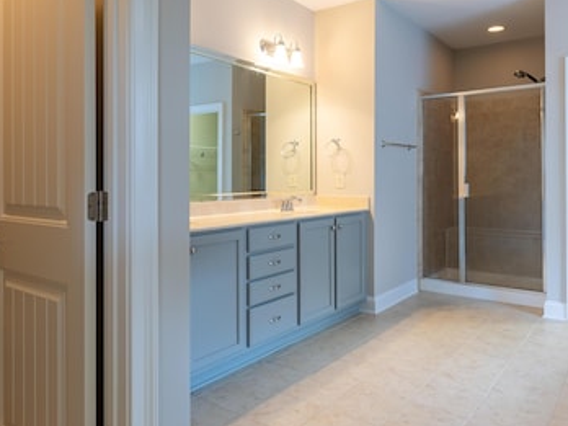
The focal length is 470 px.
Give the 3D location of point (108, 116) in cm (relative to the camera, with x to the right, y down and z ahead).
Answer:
(-49, -27, 129)

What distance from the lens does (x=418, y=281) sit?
179 inches

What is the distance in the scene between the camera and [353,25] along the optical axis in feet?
12.5

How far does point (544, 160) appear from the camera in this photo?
372 cm

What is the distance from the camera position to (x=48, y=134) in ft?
4.75

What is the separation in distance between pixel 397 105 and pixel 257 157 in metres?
1.46

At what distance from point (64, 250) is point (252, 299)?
4.74 ft

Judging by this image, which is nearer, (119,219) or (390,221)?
(119,219)

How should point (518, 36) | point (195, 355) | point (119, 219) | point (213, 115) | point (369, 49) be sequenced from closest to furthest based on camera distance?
point (119, 219)
point (195, 355)
point (213, 115)
point (369, 49)
point (518, 36)

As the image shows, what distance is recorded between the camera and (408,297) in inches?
170

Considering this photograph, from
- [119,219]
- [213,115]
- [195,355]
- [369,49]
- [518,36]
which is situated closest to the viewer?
[119,219]

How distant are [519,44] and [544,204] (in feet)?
7.00

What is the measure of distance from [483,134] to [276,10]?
7.34ft

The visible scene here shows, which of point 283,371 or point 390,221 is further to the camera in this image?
point 390,221

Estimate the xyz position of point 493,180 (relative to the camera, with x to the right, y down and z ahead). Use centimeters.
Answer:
(195, -31, 441)

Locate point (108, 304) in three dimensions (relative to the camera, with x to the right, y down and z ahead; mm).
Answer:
(-490, 253, 1336)

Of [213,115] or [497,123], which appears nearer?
[213,115]

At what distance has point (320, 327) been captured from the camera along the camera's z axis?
3.42 metres

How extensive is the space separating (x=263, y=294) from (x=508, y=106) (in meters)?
2.93

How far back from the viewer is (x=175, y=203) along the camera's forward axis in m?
1.42

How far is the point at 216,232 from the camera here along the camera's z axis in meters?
2.45

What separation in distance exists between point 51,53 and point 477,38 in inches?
180

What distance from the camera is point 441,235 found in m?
4.75
